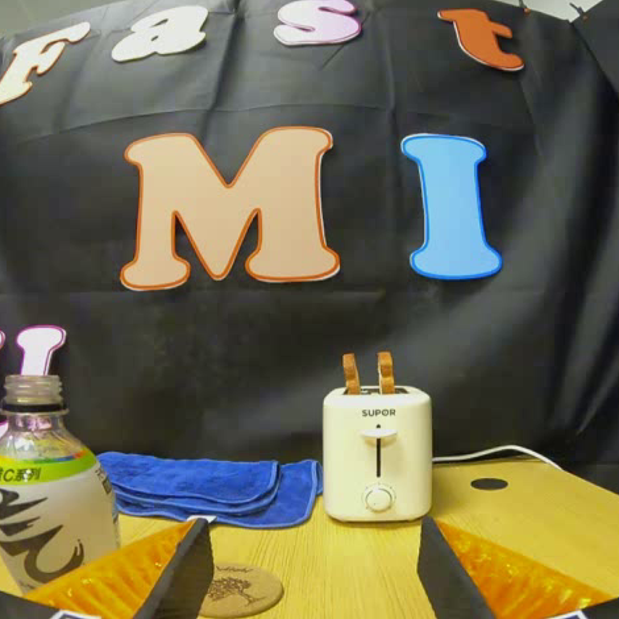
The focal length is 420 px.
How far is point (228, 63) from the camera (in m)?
0.68
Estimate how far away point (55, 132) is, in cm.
66.4
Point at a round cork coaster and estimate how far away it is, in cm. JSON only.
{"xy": [244, 593], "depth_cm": 30.1}
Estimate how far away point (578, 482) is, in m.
0.54
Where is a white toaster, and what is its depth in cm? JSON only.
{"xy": [378, 424], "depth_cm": 46.7}
